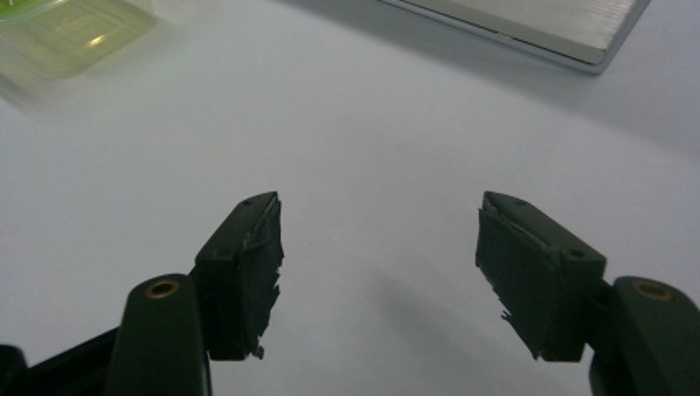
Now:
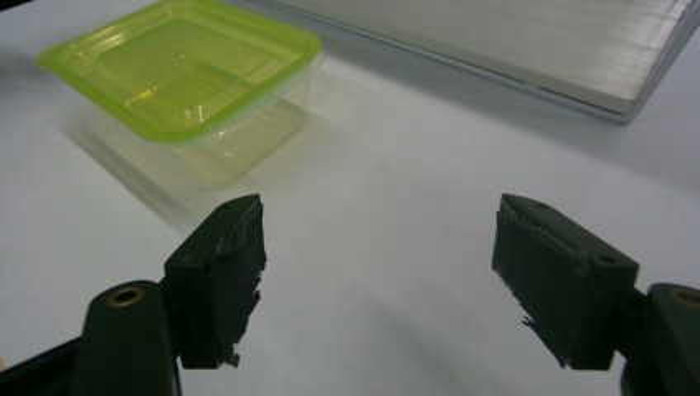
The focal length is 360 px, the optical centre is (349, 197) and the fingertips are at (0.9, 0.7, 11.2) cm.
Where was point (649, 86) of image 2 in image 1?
[621, 34]
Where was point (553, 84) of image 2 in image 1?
[526, 34]
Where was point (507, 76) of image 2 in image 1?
[477, 25]
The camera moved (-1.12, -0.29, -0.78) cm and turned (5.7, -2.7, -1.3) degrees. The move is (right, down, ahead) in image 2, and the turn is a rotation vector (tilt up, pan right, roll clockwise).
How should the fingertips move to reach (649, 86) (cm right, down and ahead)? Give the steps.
Same point in image 1: (621, 34)
Lens distortion: small
With the camera's turn undone = (621, 34) rotated by (-5.7, 2.7, 1.3) degrees = (641, 77)
Disparity in y = 77 − 86 = -9 px, too small to triangulate
Depth ≈ 20.3 cm
Right of the camera ≈ 17.1 cm
Down from the camera ≈ -6.3 cm
From the fingertips = (right, down, depth) − fingertips = (17.1, -6.3, 20.3) − (0.9, 0.7, 11.2) = (16.2, -7.0, 9.1) cm
Between the fingers? no
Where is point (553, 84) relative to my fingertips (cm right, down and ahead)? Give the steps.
Same point in image 1: (526, 34)
Lens distortion: small, but the parallax is too slight for a reliable depth
Depth ≈ 23.2 cm
Right of the camera ≈ 13.3 cm
Down from the camera ≈ -7.3 cm
From the fingertips = (right, down, depth) − fingertips = (13.3, -7.3, 23.2) − (0.9, 0.7, 11.2) = (12.4, -8.0, 12.0) cm
Between the fingers? no
